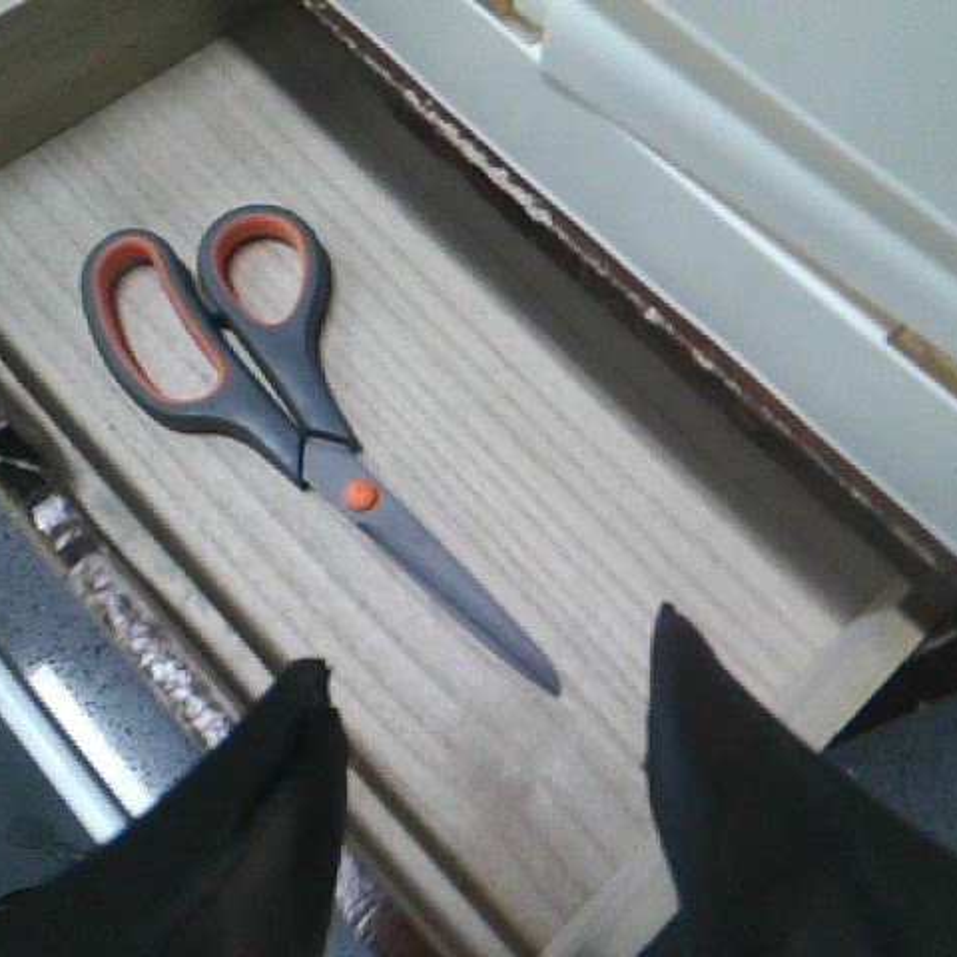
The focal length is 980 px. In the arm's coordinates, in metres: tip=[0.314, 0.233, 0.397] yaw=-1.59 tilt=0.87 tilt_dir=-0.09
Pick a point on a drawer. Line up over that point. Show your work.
Drawer: pixel (24, 130)
Going straight down, the gripper lands at: (460, 875)
Error right in the picture ≈ -0.143 m
Error up in the picture ≈ 0.224 m
Picture right, in the arm's axes = (cos(yaw), sin(yaw)) = (cos(-1.59), sin(-1.59)) = (-0.019, -1.000)
Picture up, in the arm's axes = (-sin(yaw), cos(yaw)) = (1.000, -0.019)
Move = error right · picture right + error up · picture up = -0.143 · (-0.019, -1.000) + 0.224 · (1.000, -0.019) = (0.227, 0.139) m
Target = tip + move = (0.314, 0.233) + (0.227, 0.139) = (0.541, 0.372) m
Distance to move = √(0.227² + 0.139²) = 0.266 m
Lined up before the move (within 0.02 m)? 0.266 ≥ 0.02, so no
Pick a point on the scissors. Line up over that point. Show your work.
Scissors: pixel (300, 433)
Going straight down, the gripper lands at: (460, 875)
Error right in the picture ≈ -0.048 m
Error up in the picture ≈ 0.119 m
Picture right, in the arm's axes = (cos(yaw), sin(yaw)) = (cos(-1.59), sin(-1.59)) = (-0.019, -1.000)
Picture up, in the arm's axes = (-sin(yaw), cos(yaw)) = (1.000, -0.019)
Move = error right · picture right + error up · picture up = -0.048 · (-0.019, -1.000) + 0.119 · (1.000, -0.019) = (0.120, 0.046) m
Target = tip + move = (0.314, 0.233) + (0.120, 0.046) = (0.434, 0.279) m
Distance to move = √(0.120² + 0.046²) = 0.129 m
Lined up before the move (within 0.02 m)? 0.129 ≥ 0.02, so no
